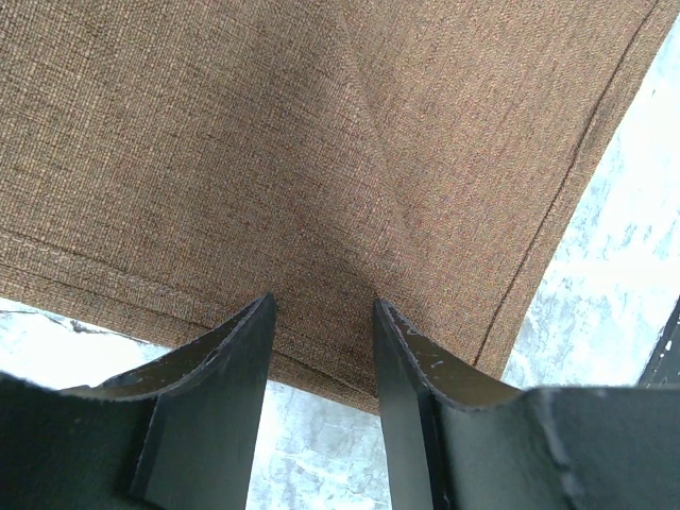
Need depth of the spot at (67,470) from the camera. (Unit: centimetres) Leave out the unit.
4.4
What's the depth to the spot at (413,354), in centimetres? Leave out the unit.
9.2
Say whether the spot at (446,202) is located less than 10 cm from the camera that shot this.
No.
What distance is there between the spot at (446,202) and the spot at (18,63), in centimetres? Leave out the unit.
14.4
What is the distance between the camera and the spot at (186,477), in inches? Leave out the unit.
2.8
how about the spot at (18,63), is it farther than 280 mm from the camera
No.
